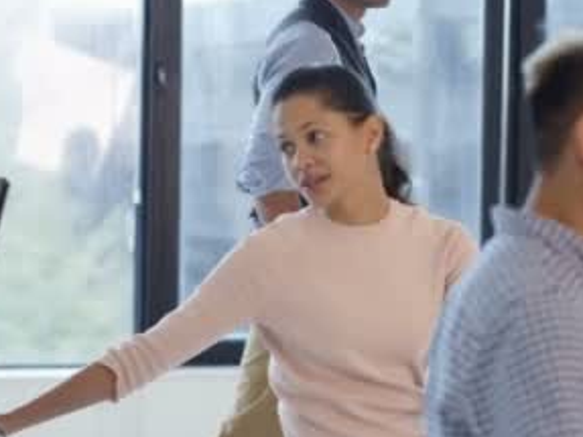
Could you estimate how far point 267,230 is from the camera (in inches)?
124

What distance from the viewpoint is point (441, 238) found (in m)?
3.17

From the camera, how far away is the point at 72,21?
547 centimetres

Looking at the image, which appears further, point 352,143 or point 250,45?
point 250,45

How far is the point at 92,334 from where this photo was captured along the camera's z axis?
18.0ft

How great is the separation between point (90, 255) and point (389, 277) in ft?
8.22

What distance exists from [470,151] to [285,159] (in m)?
2.78

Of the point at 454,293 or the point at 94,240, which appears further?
the point at 94,240

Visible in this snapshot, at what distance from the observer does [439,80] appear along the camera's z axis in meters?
5.82

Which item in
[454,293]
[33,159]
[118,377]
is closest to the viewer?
[454,293]

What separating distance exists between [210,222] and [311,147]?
252 centimetres

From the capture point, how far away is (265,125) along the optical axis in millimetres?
3992

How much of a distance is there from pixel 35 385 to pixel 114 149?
707mm

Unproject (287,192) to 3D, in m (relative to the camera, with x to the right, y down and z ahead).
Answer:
(-0.01, -0.05, 3.98)

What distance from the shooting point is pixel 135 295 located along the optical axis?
18.1 feet

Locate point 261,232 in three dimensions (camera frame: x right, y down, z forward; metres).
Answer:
(-0.05, 0.02, 3.14)

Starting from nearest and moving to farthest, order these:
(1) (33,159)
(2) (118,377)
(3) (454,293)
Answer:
1. (3) (454,293)
2. (2) (118,377)
3. (1) (33,159)

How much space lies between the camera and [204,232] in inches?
220

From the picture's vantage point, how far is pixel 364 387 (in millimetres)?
3031

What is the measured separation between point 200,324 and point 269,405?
706mm

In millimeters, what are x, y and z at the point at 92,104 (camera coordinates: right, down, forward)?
(-554, -317, 5505)

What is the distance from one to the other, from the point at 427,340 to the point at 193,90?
257cm

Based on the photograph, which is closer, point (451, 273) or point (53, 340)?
point (451, 273)
